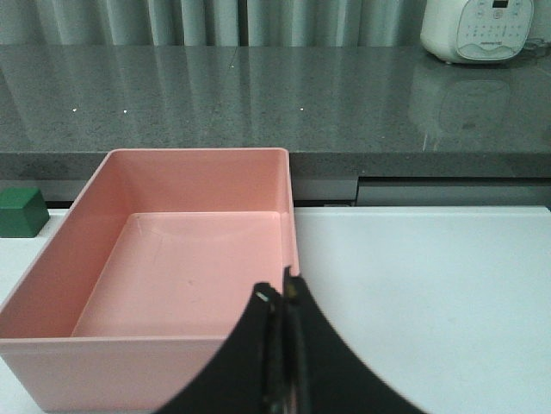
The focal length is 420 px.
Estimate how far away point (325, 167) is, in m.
0.604
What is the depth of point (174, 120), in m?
0.684
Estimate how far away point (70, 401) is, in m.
0.358
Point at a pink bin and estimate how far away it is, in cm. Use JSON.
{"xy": [52, 306], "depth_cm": 40.2}
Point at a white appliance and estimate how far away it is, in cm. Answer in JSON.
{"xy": [487, 30], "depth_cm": 86.6}
